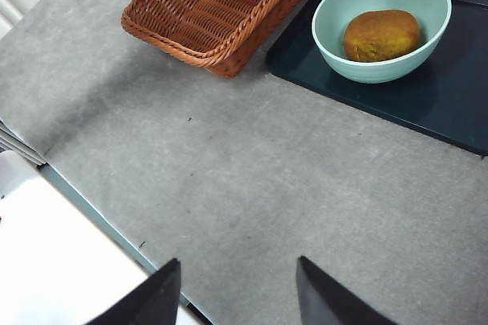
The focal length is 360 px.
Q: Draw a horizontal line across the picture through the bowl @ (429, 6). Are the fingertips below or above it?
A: The fingertips appear below the bowl @ (429, 6) in the picture.
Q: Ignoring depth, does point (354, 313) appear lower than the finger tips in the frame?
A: Yes.
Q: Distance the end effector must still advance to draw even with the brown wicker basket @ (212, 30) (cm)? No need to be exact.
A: Something like 42 cm.
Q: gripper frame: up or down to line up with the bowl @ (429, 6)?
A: You'd move up.
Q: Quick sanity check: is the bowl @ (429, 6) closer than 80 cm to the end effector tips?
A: yes
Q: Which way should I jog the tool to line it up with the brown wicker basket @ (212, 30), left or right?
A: Hmm, left.
